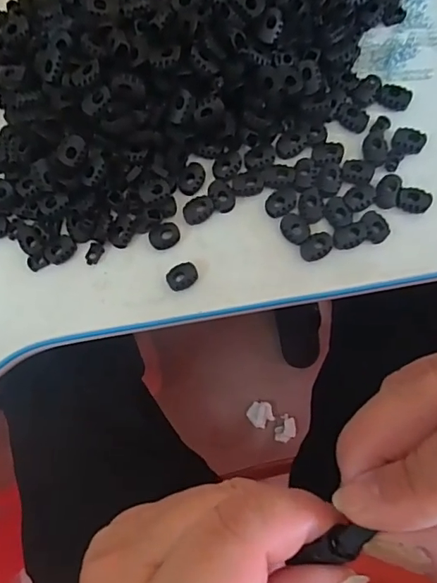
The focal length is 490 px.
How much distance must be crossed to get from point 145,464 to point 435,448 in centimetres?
44.7

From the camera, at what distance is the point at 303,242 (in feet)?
1.12

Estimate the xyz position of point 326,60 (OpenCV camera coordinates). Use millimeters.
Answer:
(75, -158, 362)

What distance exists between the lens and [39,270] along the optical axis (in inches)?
13.79

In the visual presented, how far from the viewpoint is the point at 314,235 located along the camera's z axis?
0.34 metres

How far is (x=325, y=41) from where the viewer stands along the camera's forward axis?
0.36 metres

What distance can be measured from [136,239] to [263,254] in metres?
0.09

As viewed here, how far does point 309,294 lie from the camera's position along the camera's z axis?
0.33 metres

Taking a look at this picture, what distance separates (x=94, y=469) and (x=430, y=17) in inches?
19.31

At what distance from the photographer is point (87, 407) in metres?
0.50

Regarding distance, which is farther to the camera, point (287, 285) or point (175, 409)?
point (175, 409)

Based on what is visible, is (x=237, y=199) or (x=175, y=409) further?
(x=175, y=409)

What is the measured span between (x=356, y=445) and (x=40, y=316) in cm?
26.8

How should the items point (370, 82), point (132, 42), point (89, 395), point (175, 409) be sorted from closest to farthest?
point (132, 42) < point (370, 82) < point (89, 395) < point (175, 409)

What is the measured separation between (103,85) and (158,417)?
340mm

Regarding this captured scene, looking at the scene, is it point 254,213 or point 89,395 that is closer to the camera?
point 254,213

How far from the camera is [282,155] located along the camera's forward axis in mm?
360

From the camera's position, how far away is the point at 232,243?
34.9 cm

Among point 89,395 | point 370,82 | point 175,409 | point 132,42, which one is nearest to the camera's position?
point 132,42

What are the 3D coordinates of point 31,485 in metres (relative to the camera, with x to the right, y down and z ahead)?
(-0.183, 0.190, 0.459)

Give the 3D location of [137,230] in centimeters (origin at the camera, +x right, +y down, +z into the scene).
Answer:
(-5.7, -4.1, 34.8)

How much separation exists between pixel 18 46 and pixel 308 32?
0.680 ft

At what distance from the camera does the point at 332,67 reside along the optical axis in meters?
0.36
